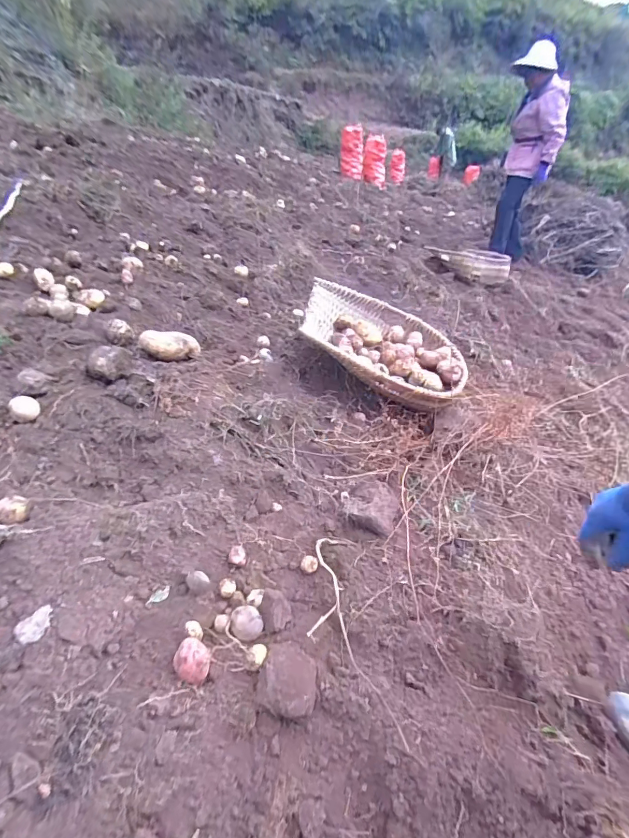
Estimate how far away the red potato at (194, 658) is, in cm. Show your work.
Endpoints: (191, 637), (191, 685)
True size ~ 7.6 cm
Size in the image = 685 - 637 = 48 px
Focal length ~ 400 px
Depth = focal length * true size / size in the image = 400 * 7.6 / 48 = 63.3 cm
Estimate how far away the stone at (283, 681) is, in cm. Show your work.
Endpoints: (286, 641), (287, 719)
True size ~ 12.5 cm
Size in the image = sqrt((287 - 286)**2 + (719 - 641)**2) = 78 px
Depth = focal length * true size / size in the image = 400 * 12.5 / 78 = 64.1 cm
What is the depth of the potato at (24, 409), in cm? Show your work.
Endpoints: (8, 409), (40, 409)
True size ~ 6.8 cm
Size in the image = 40 - 8 = 32 px
Depth = focal length * true size / size in the image = 400 * 6.8 / 32 = 85.0 cm
